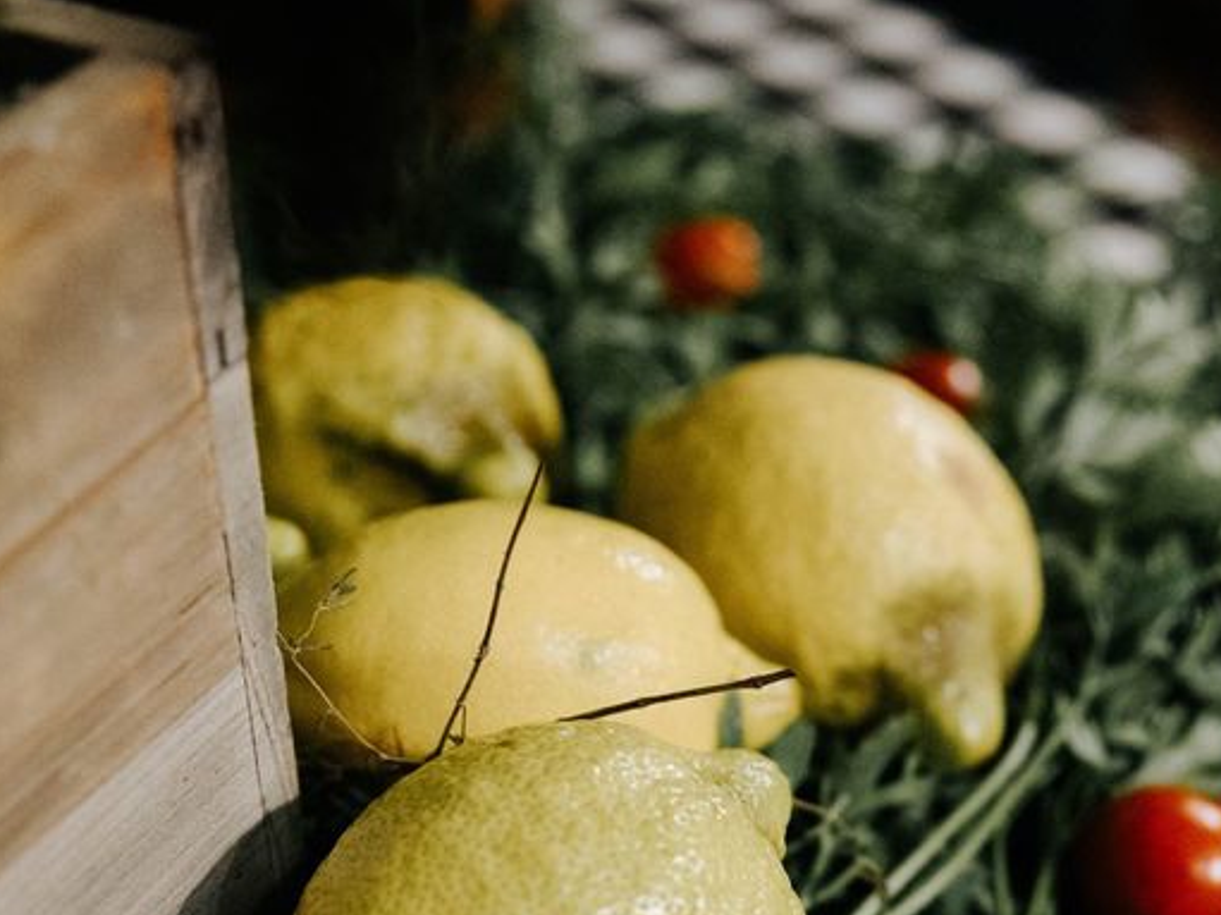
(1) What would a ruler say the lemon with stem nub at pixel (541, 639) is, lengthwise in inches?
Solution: 3.1 inches
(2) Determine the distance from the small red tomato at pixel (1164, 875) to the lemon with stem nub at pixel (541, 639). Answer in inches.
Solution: 4.7 inches
